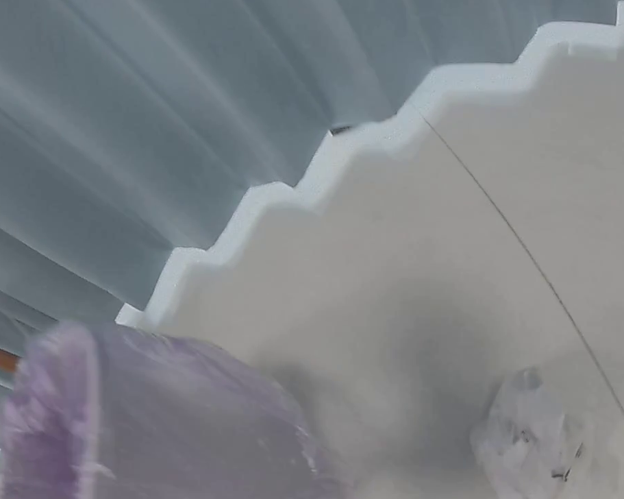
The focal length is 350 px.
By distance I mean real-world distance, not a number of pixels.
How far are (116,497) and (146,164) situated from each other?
0.522 meters

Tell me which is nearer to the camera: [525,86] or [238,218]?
[525,86]

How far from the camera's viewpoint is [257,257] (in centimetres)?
57.6

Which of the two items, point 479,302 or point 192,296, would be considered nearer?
point 479,302

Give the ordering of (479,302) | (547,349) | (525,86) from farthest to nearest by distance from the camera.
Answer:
1. (525,86)
2. (479,302)
3. (547,349)

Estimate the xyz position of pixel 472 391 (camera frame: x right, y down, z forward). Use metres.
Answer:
(0.141, 0.120, 0.274)

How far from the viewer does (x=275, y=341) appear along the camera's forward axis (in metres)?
0.446

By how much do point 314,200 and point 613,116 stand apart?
44.2 centimetres

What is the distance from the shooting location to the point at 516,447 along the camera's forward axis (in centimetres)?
18.3

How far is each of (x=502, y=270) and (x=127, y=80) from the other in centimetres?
56.4

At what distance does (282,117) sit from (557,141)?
382 millimetres

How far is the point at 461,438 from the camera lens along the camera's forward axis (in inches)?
9.95

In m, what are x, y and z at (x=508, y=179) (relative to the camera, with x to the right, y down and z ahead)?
(0.231, -0.095, 0.400)

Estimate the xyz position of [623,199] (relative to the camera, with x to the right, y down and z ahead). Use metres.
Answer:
(0.316, -0.076, 0.295)

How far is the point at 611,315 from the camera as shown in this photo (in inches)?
9.43

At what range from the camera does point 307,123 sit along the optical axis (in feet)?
1.935

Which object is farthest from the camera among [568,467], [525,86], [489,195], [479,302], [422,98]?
[422,98]

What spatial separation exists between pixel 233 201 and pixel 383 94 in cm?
30.5

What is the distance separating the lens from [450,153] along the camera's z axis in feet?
1.583

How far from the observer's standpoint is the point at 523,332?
0.917 feet

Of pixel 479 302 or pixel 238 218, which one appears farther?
pixel 238 218

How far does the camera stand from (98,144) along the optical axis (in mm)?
509

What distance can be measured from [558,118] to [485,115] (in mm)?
107
